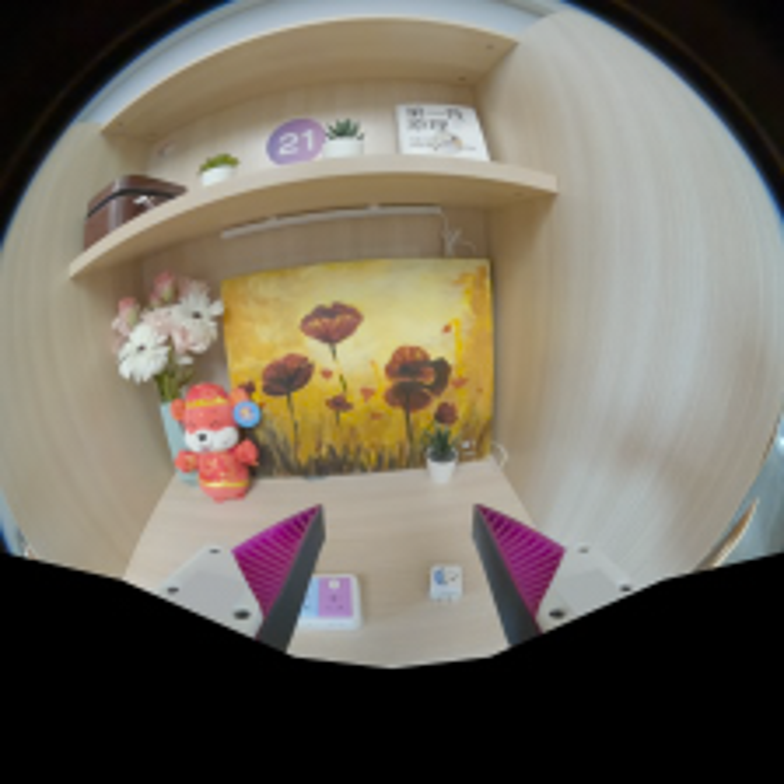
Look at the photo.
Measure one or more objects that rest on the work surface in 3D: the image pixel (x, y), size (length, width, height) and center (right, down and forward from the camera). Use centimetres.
1. small white box: [446, 582]; [4.4, 3.8, 2.6]; [7.4, 26.0, 35.1] cm

